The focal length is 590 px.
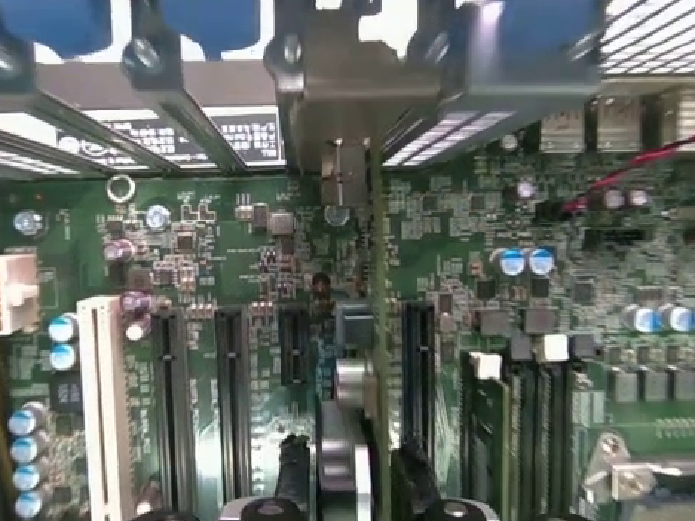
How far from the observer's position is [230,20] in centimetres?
7.4

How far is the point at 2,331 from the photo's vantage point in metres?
0.162

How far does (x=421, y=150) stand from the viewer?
0.489 ft

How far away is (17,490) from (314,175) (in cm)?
14.2

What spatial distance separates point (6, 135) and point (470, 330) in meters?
0.146

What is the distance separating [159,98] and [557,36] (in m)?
0.057

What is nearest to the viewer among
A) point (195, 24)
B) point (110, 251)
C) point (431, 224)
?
point (195, 24)

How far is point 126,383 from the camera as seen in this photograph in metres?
0.187

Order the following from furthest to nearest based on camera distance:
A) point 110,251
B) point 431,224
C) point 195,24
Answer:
point 431,224
point 110,251
point 195,24

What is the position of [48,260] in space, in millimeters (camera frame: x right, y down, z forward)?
(-97, 0, 185)

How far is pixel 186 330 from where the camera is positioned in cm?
18.9

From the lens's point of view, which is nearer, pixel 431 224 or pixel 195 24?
pixel 195 24

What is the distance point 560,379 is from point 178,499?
133 mm

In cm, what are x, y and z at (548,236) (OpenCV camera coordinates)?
(6.7, -0.8, 19.9)

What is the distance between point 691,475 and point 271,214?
170 millimetres

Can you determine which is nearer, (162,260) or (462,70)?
(462,70)

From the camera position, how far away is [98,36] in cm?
7.4

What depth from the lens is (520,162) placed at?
19.6 centimetres

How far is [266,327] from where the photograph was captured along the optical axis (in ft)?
0.631

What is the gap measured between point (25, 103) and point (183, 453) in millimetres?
135

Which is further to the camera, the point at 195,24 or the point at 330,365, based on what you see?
the point at 330,365

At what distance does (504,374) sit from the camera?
188mm

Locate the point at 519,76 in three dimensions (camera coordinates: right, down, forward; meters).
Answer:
(0.024, -0.026, 0.085)
